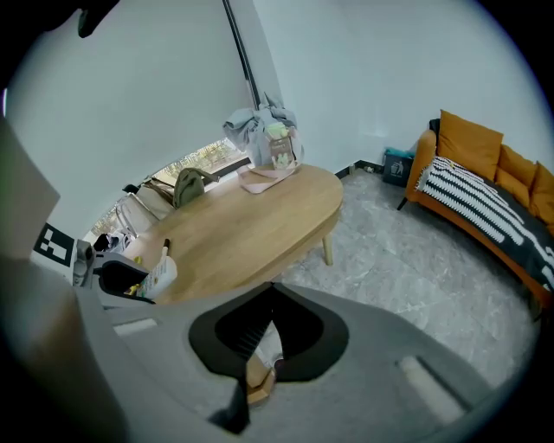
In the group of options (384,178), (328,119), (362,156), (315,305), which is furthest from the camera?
(362,156)

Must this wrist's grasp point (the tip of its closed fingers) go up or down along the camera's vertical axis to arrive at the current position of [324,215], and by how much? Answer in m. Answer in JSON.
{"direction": "up", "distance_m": 0.060}

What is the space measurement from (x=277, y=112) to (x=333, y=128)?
1.991ft

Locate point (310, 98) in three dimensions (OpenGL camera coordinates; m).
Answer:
(0.230, 0.756, -0.635)

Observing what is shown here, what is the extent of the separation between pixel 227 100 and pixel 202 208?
731mm

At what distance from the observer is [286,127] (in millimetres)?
401

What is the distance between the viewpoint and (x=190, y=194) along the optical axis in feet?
1.743

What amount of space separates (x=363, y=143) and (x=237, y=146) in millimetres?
1285

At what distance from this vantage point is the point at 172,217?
479mm

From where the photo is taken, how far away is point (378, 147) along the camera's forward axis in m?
1.022

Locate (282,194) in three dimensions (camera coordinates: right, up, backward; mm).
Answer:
(26, 72, -388)

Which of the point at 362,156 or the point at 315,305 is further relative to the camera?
the point at 362,156

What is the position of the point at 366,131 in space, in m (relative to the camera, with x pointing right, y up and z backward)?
(0.949, 0.884, -1.027)

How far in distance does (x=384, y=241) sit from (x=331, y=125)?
90.1 cm

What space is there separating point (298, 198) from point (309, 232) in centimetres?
12.4

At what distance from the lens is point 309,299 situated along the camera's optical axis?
0.076 meters

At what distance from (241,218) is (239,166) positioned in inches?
28.24

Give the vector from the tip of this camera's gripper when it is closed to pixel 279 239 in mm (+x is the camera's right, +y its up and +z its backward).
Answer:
(18, 10, -159)

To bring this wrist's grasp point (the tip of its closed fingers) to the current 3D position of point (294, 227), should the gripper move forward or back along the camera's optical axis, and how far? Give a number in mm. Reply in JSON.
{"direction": "forward", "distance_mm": 172}

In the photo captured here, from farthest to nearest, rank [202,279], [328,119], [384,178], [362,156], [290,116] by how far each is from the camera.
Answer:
[362,156]
[384,178]
[328,119]
[290,116]
[202,279]

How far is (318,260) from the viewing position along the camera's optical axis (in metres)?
0.665

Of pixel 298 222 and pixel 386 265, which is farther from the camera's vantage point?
pixel 386 265

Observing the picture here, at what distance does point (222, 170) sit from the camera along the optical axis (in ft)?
2.870

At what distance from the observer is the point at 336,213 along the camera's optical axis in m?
0.293

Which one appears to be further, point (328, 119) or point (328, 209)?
point (328, 119)

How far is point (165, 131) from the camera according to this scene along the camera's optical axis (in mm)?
526

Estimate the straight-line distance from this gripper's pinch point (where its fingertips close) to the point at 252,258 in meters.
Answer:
0.147
